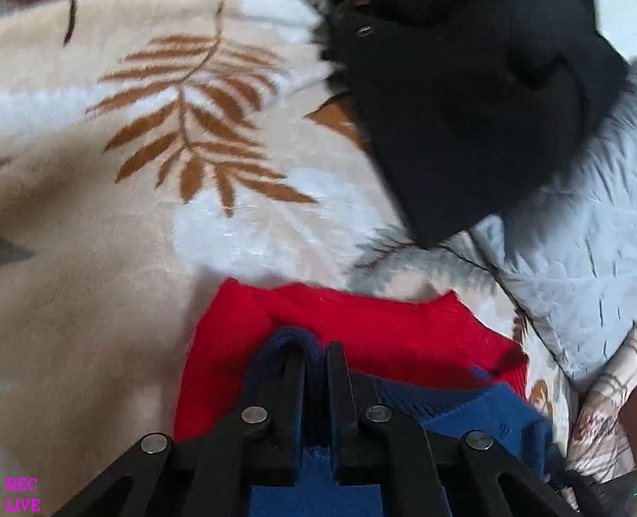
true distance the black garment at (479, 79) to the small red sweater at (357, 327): 19 cm.
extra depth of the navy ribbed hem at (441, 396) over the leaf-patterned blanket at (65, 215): 5 cm.
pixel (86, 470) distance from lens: 7 cm.
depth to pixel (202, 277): 12 cm.
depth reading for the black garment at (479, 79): 19 cm.
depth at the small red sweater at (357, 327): 16 cm.
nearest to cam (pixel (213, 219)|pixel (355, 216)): Pixel (213, 219).
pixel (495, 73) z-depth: 18 cm.
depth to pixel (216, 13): 17 cm.
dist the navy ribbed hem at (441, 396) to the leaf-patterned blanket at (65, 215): 18 cm.
